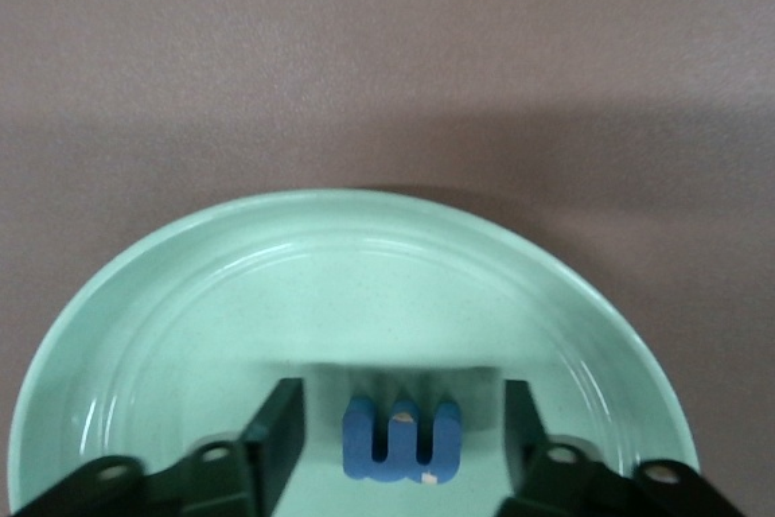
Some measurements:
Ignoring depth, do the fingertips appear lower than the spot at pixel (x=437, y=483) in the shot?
no
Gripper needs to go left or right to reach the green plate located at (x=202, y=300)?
left
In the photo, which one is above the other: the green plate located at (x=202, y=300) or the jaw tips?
the green plate located at (x=202, y=300)
